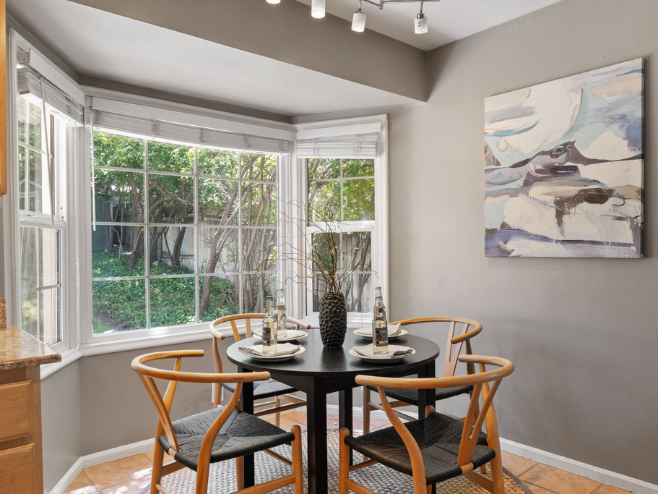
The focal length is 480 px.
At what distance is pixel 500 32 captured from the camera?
2858 mm

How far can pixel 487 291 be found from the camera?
2.93 meters

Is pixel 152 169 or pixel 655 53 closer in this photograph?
pixel 655 53

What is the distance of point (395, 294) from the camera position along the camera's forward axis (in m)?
3.43

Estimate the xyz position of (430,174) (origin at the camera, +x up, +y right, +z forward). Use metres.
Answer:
(0.48, 0.68, 3.23)

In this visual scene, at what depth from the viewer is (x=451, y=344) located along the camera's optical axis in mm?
2600

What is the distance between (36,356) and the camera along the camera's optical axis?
1.37 meters

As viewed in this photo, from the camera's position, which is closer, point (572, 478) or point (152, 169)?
point (572, 478)

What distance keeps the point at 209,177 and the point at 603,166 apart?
245 centimetres

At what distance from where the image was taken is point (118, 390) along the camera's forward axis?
2.86 m

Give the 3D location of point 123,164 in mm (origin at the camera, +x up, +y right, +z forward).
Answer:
(515, -1283, 3066)

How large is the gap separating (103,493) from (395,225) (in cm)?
234

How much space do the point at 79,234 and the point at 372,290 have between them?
6.33 feet

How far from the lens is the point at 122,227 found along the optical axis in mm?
3047

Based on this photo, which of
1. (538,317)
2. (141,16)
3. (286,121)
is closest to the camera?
(141,16)

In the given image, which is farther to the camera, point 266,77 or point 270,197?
point 270,197

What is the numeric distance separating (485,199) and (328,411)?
190 centimetres

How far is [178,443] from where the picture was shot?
1786 mm

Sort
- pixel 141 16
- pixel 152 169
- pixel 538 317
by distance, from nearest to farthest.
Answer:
pixel 141 16 < pixel 538 317 < pixel 152 169

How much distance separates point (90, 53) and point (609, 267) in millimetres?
2844

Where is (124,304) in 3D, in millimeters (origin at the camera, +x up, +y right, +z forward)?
(-360, -1270, 3046)

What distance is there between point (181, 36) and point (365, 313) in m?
2.17

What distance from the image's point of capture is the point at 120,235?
3.04m
